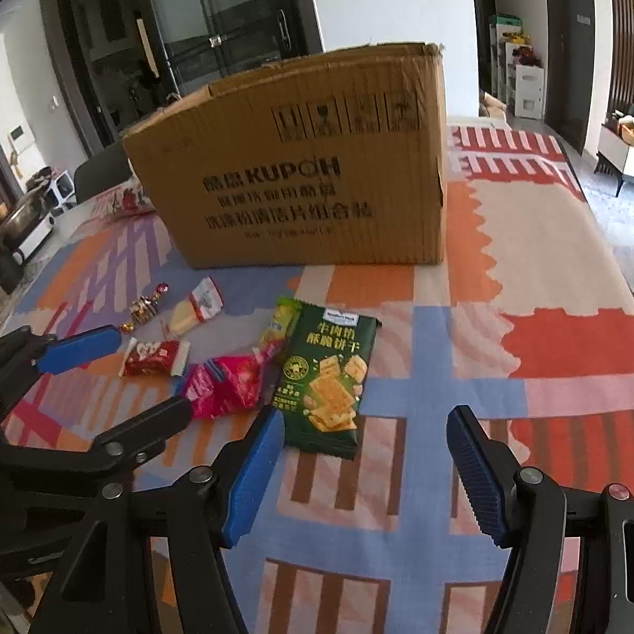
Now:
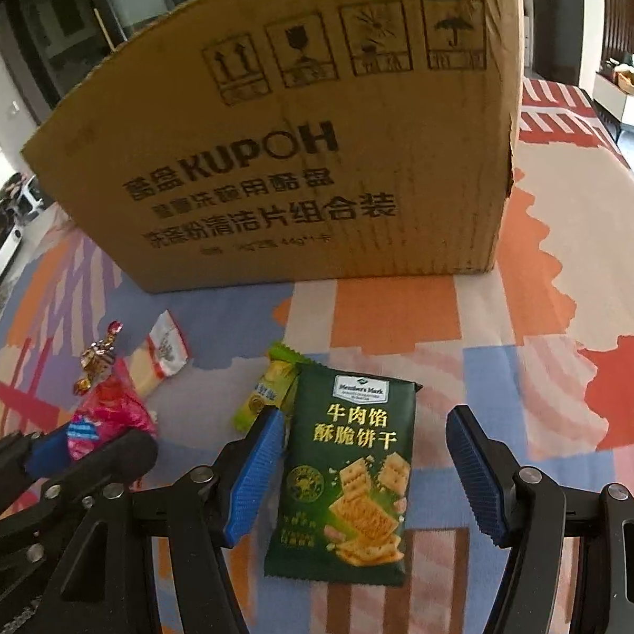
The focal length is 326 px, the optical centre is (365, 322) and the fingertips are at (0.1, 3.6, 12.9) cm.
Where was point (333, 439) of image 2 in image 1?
[319, 342]
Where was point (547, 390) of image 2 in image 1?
[471, 335]
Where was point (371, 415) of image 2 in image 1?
[345, 331]
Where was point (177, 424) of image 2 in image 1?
[206, 351]
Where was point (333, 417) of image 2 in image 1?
[320, 330]
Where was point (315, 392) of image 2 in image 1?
[310, 318]
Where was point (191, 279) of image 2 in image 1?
[231, 256]
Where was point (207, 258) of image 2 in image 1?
[248, 240]
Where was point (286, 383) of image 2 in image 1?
[290, 318]
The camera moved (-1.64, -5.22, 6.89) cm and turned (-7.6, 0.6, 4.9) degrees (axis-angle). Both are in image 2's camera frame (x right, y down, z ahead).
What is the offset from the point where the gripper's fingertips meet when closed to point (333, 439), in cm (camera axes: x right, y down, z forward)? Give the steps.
In image 1: (319, 342)
Lens distortion: small
Corrected for the turn = (319, 342) rotated by (7.6, -0.6, -4.9) degrees = (316, 303)
Shift in y = 303 - 439 = -136 px
Pixels from centre = 303 - 322 = -19 px
Depth = (focal length * move down - pixels from centre * move ahead) / shift = (326 * (-5.22) - (-19) * 6.89) / (-136) = (-1701.72 - (-130.91)) / (-136) = -1570.81 / (-136) = 11.6 cm
Right of the camera ≈ -1.2 cm
Down from the camera ≈ 4.3 cm
Offset = (right, down, depth) - fingertips = (-1.2, 4.3, 11.6) - (0.1, 3.6, 12.9) = (-1.3, 0.7, -1.3) cm
Is that point where the fingertips would close? yes
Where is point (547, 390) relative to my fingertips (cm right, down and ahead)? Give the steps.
In image 1: (471, 335)
Lens distortion: too large to triangulate
Depth by eye ≈ 12.2 cm
Right of the camera ≈ 7.8 cm
Down from the camera ≈ 2.9 cm
Offset = (right, down, depth) - fingertips = (7.8, 2.9, 12.2) - (0.1, 3.6, 12.9) = (7.7, -0.7, -0.7) cm
Is that point where the fingertips would close? no
